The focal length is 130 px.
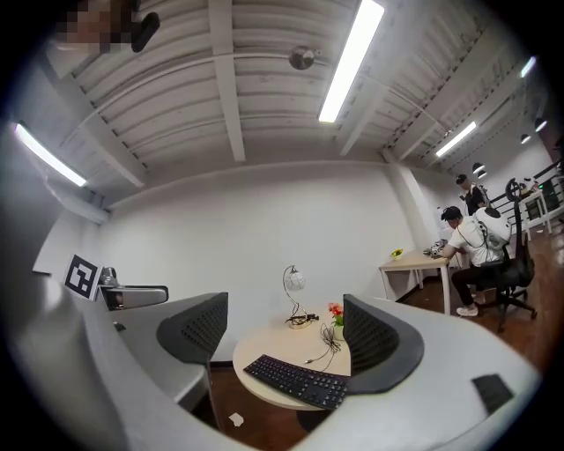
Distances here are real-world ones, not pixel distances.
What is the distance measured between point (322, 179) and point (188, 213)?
2.009m

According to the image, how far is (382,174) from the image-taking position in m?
2.301

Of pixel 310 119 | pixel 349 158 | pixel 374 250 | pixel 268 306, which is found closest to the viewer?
pixel 268 306

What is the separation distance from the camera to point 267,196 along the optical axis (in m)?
1.755

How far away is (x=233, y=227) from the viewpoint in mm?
1580

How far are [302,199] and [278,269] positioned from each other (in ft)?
3.277

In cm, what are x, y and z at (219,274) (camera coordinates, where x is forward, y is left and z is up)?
(141.2, 73.8, -55.3)

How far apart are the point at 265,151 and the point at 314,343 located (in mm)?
2212

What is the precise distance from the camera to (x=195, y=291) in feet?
4.298

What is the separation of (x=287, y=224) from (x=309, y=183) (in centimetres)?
73.5

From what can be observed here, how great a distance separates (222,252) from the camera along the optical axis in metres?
1.481

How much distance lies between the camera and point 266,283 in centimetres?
147.1

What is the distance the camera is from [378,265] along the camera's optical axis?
175.4 cm

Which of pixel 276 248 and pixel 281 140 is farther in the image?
pixel 281 140

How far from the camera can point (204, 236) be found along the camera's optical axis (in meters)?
1.492

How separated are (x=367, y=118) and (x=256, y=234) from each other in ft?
7.081

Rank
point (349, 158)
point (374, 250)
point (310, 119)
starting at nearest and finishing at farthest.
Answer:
point (310, 119) < point (374, 250) < point (349, 158)

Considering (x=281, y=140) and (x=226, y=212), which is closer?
(x=226, y=212)

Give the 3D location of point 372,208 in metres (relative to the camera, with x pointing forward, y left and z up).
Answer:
(2.006, -1.505, 0.313)

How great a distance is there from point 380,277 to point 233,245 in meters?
2.154

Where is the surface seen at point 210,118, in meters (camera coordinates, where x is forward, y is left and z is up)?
(1.246, 0.901, 1.333)

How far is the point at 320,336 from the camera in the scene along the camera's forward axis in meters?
0.580
